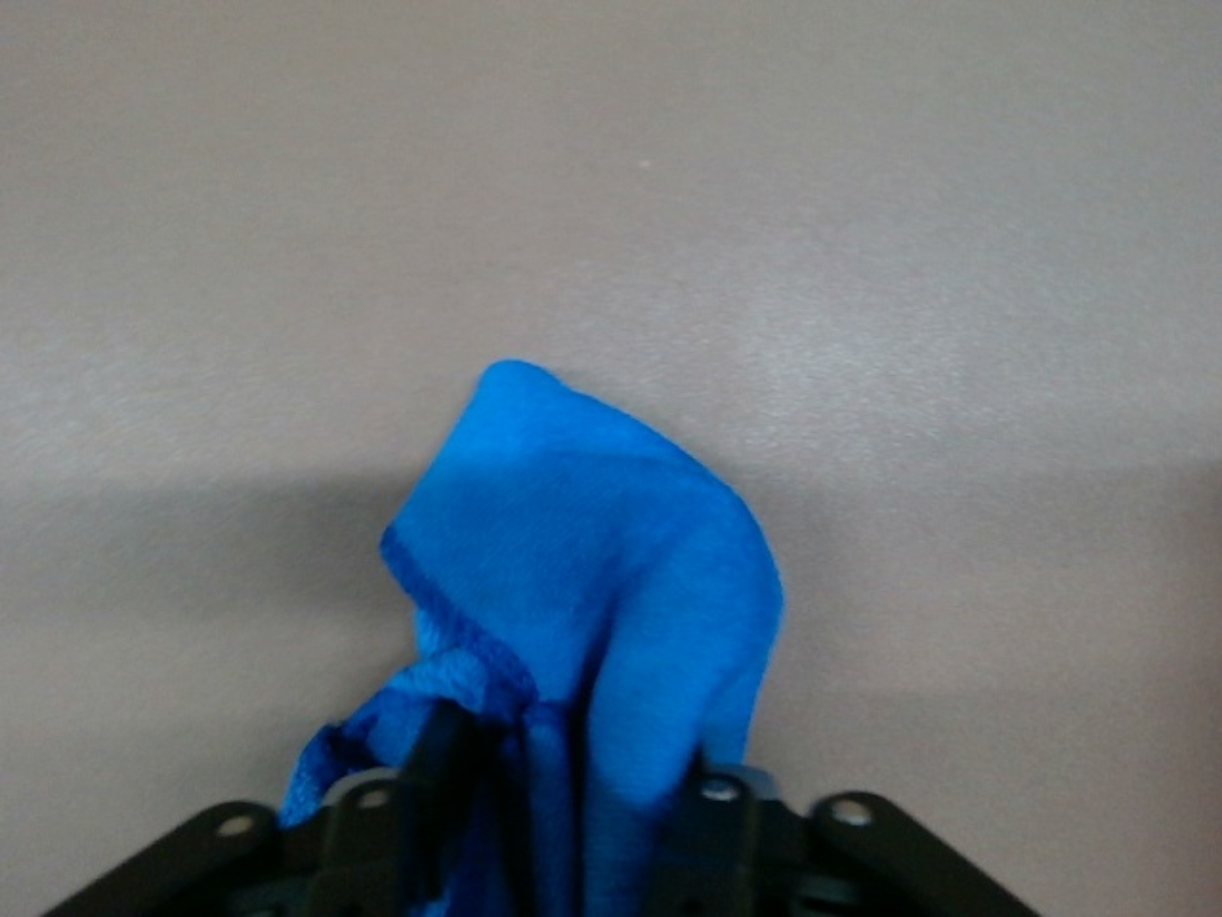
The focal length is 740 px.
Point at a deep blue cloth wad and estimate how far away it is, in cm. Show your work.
Location: (592, 581)
Edge pixels: (401, 584), (690, 765)
Size in the image = √((690 - 401)² + (765 - 584)²) = 341 px
Physical size ≈ 6.6 cm
Depth = focal length · physical size / size in the image = 740 · 6.6 / 341 = 14.3 cm
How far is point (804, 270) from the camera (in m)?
0.158
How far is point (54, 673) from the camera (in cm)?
16.2
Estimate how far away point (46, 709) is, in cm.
16.2
